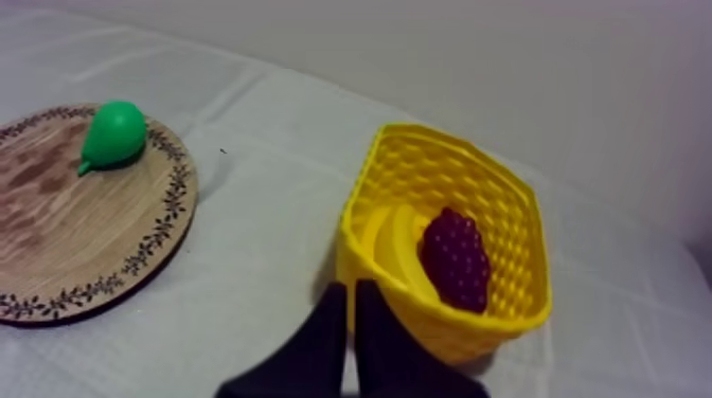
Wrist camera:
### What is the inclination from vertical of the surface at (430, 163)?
4°.

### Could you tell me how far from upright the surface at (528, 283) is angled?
14°.

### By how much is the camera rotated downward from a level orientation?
40°.

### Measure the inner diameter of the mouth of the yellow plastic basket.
21.7 centimeters.

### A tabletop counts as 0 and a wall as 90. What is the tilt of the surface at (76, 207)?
1°.

